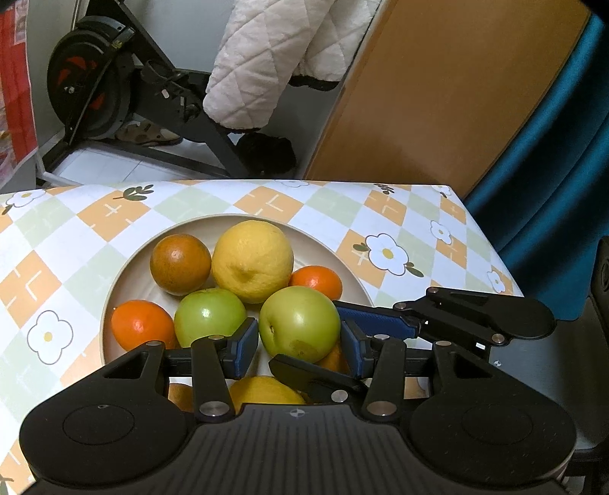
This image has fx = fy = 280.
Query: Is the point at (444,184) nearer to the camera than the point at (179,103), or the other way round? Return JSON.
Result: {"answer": "point at (444,184)"}
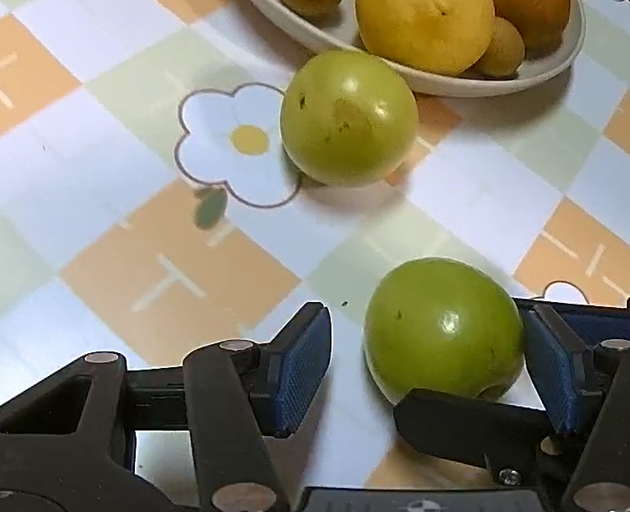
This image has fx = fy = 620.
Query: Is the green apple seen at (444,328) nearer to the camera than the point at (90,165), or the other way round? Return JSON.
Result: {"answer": "green apple seen at (444,328)"}
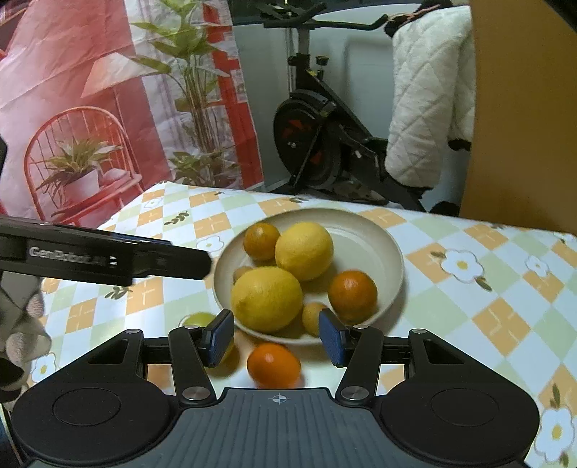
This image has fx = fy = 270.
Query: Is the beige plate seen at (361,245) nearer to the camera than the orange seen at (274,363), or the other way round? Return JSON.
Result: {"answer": "orange"}
